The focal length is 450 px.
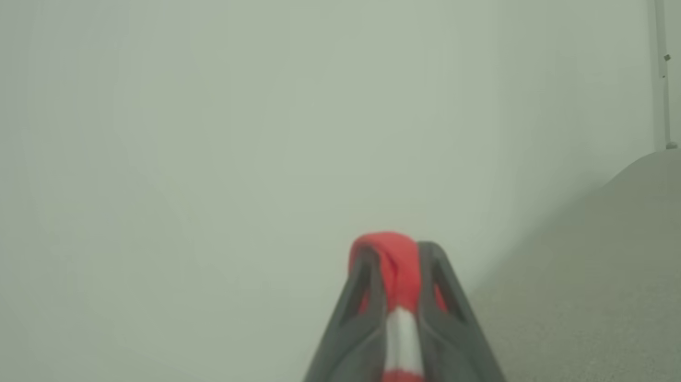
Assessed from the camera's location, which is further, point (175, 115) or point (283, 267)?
point (283, 267)

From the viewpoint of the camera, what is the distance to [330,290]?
0.68 meters

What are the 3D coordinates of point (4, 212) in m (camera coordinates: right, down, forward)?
(-0.306, 0.020, 0.450)

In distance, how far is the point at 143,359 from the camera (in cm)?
52.7

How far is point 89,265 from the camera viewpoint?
49.4 centimetres

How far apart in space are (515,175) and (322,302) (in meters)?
0.55

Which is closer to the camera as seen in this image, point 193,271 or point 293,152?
point 193,271

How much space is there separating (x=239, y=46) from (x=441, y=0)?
394mm

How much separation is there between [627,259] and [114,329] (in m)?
0.68

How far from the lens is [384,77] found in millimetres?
720

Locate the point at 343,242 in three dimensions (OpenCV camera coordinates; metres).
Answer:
(0.006, 0.079, 0.693)

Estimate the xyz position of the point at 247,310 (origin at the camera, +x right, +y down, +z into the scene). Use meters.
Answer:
(-0.119, 0.157, 0.602)

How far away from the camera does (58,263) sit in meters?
0.48

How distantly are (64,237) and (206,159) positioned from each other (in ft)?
0.54

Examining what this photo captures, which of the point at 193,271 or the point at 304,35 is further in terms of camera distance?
the point at 304,35

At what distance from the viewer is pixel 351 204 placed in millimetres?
698

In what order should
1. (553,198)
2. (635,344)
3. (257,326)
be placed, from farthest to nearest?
(553,198) → (257,326) → (635,344)

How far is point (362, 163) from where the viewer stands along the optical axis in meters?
0.71

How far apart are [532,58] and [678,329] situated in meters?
0.67

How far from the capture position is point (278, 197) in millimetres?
624

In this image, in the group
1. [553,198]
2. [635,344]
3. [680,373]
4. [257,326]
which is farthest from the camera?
[553,198]

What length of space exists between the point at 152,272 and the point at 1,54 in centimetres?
24.7

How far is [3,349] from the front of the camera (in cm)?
45.0
